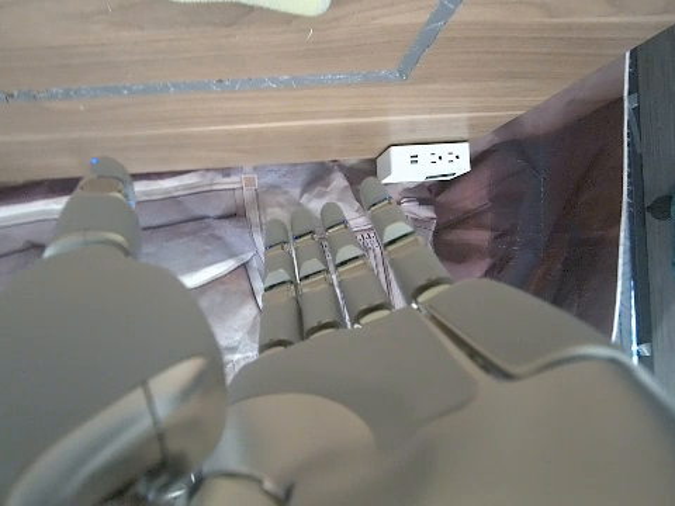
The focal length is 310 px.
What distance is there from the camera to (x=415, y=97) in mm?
378

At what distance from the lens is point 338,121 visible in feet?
1.353

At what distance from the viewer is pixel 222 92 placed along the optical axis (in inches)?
12.03

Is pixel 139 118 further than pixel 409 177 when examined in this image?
No

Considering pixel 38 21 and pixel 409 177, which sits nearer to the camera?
pixel 38 21

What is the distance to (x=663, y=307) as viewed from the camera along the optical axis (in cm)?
136.2

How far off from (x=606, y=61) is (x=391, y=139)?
0.240 meters

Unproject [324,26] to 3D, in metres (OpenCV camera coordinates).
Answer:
(-0.012, -0.156, 0.239)

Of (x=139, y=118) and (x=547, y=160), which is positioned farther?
(x=547, y=160)

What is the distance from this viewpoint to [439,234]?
636 millimetres

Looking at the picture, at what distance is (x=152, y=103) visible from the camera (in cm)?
30.7

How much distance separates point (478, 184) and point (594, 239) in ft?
0.646

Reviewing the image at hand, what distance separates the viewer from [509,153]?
62.5 cm

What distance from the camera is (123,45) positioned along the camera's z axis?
0.730 feet

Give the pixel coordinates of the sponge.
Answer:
(301, 4)

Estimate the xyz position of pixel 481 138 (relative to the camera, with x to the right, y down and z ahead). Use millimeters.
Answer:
(250, -186, 598)

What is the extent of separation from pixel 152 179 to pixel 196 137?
201 mm

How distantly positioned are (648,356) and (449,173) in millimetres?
1419
